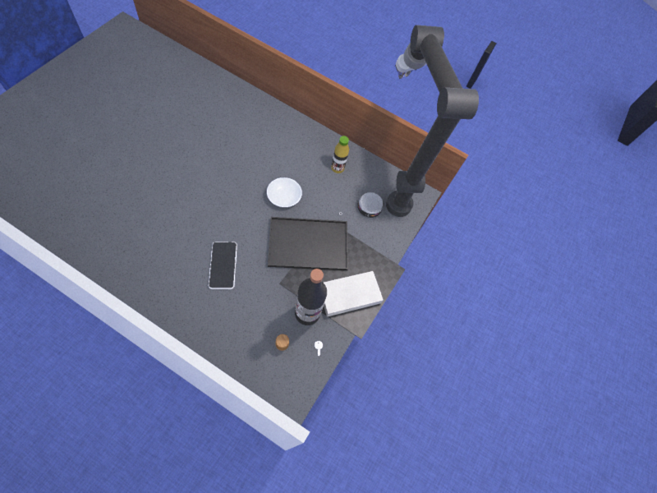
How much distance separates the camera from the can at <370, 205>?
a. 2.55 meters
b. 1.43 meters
b. 1.43 meters
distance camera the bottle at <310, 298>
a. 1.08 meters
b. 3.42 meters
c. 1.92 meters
a. 1.08 meters
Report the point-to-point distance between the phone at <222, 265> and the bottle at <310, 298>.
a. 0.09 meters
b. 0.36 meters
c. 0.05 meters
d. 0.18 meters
b. 0.36 meters
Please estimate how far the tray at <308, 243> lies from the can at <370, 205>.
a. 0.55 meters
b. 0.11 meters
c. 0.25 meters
c. 0.25 meters
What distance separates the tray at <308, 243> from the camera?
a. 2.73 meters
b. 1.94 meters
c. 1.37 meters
c. 1.37 meters
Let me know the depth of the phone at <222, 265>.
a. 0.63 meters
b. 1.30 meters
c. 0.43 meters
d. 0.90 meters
b. 1.30 meters
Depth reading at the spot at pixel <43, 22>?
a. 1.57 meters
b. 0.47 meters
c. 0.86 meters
a. 1.57 meters
